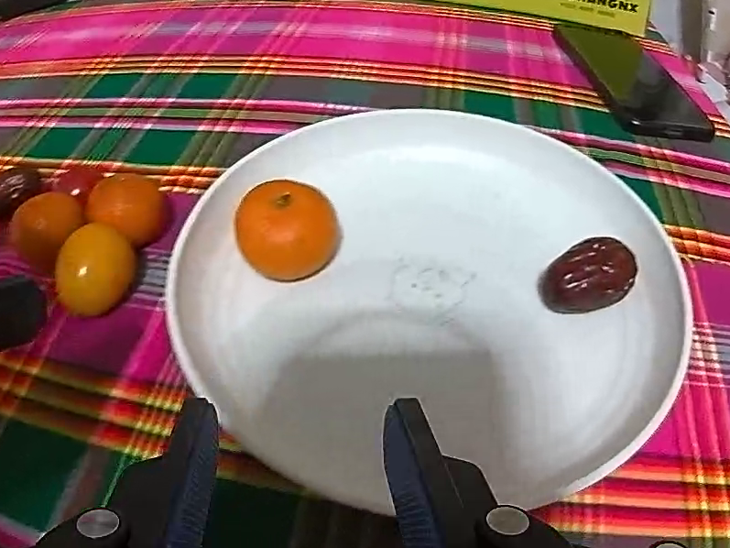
Query: Sliding a ruler held flat across the picture from its top edge downward, which of the dark phone or the orange at (287, 230) does the ruler reach first?
Result: The dark phone
Query: If you cropped inward from the left edge of this photo, which would be cut off first, the orange at (287, 230) or the dark phone?
Result: The orange
Query: Is it wrong to say that the orange at (287, 230) sits left of the dark phone from the camera's point of view?
Result: No
Query: With a depth crop keeping only points farther than some threshold, which of the dark phone or the orange at (287, 230) could be kept while the other is removed?
Result: The dark phone
